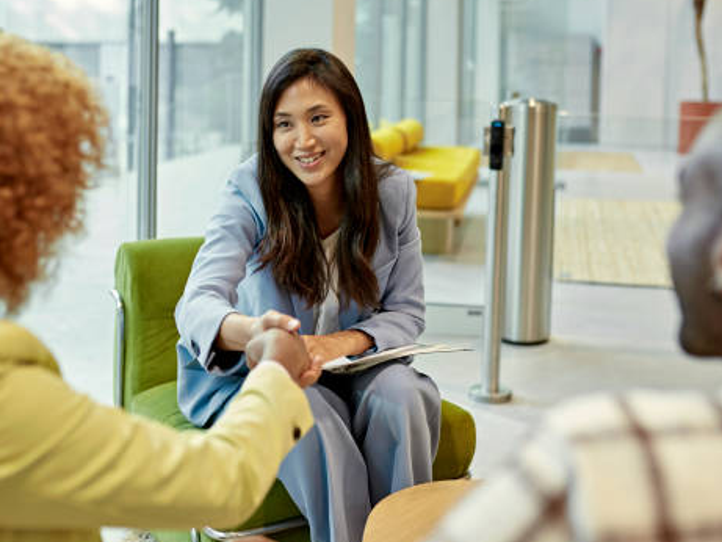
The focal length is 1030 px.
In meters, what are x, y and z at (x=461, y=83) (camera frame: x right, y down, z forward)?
(0.64, -1.19, 6.53)

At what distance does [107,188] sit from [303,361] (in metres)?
2.34

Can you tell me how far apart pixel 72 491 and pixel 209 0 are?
387 centimetres

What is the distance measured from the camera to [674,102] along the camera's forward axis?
679cm

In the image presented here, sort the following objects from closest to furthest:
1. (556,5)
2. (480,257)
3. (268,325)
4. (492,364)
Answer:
(268,325) < (492,364) < (480,257) < (556,5)

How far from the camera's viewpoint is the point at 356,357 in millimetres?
2446

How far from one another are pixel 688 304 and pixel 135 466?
544 mm

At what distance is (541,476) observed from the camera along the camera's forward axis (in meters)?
0.62

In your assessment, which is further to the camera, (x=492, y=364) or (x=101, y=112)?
(x=492, y=364)

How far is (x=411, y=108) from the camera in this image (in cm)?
524

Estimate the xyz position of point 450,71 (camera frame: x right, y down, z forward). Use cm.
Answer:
(58, -129, 665)

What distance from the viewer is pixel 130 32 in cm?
392

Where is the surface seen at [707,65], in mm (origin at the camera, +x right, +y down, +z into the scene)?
(2288, -1362, 6810)

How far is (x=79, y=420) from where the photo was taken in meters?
0.97

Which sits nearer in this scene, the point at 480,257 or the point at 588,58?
the point at 480,257

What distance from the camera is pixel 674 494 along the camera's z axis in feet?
2.01

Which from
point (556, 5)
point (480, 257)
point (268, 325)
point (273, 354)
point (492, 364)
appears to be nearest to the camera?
point (273, 354)

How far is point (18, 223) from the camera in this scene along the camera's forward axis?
3.31ft

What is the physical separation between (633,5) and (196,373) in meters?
5.21

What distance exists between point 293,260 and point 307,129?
33 cm

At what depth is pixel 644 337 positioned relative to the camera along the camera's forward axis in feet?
17.6

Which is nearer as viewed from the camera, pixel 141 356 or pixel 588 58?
pixel 141 356

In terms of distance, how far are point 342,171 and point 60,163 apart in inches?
63.7
